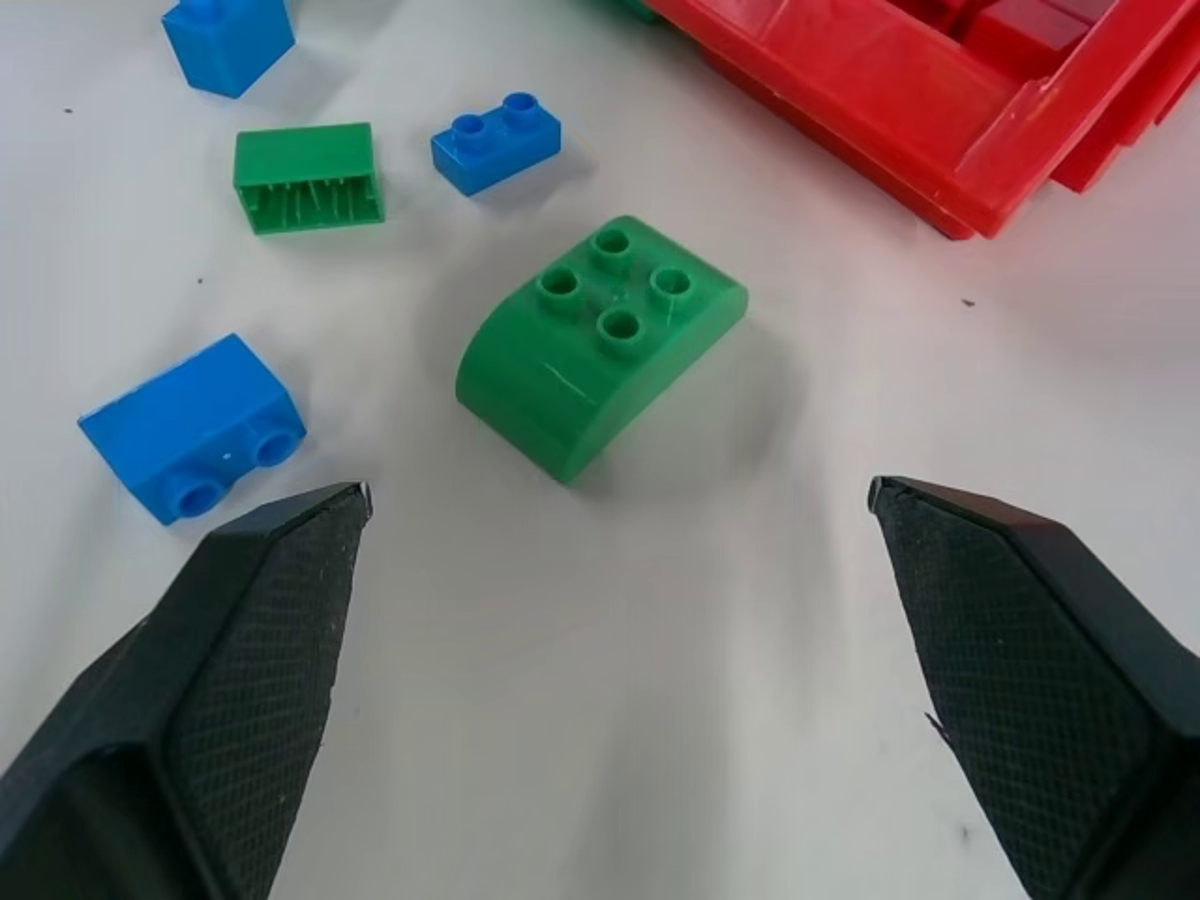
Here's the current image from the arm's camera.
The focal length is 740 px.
Whats the length of the larger green block at pixel column 597, row 336
(in cm) No need to be exact. Digits only.
Answer: 6
i wonder if the larger green block at pixel column 597, row 336 is wider than 2 cm
Answer: Yes
What's the depth of the larger green block at pixel column 597, row 336 in this frame in cm? No need to be exact. Digits only.
Answer: 15
